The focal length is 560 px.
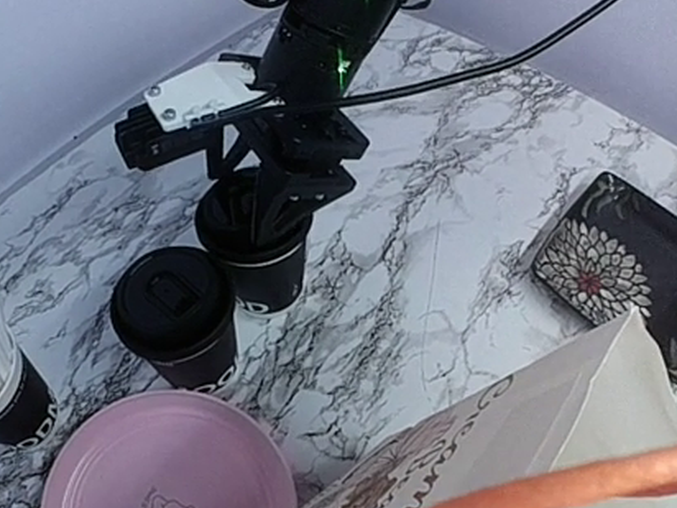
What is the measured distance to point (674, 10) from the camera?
1.942ft

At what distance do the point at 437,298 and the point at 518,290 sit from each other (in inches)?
3.13

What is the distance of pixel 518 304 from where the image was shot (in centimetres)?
49.3

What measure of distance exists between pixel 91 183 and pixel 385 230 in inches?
13.25

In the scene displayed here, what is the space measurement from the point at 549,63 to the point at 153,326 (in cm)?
71.1

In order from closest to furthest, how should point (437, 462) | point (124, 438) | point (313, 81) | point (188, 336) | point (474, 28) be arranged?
point (437, 462) < point (313, 81) < point (188, 336) < point (124, 438) < point (474, 28)

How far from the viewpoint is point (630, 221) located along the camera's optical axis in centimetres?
53.9

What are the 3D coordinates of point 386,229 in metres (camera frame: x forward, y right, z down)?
(0.546, 0.048, -0.024)

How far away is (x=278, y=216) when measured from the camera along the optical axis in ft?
1.209

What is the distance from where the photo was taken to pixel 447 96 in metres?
0.677

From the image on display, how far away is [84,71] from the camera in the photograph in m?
0.621

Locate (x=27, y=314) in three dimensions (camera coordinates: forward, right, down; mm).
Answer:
(484, -306, 57)

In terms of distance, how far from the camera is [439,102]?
669 mm

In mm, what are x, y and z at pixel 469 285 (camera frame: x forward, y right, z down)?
(507, 121, 28)

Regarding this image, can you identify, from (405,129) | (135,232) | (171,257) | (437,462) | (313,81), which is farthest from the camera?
(405,129)

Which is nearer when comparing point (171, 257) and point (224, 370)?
point (171, 257)

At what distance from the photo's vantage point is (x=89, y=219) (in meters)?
0.556

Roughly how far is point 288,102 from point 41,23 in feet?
1.355

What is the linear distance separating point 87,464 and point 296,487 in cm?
16.8

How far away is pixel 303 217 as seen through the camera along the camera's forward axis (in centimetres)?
40.0

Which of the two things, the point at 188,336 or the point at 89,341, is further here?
the point at 89,341

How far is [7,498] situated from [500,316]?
46.3 cm

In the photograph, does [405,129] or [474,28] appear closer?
[405,129]
